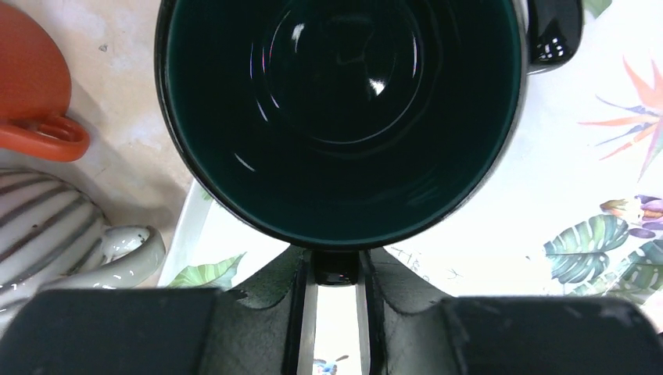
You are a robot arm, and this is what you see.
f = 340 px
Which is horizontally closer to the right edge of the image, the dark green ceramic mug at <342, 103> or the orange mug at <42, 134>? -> The dark green ceramic mug
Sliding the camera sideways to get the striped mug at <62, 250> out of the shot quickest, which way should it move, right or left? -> Right
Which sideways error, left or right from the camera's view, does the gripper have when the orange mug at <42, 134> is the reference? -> Right
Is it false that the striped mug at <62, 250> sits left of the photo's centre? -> No
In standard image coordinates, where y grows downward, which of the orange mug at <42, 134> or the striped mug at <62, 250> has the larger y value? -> The striped mug
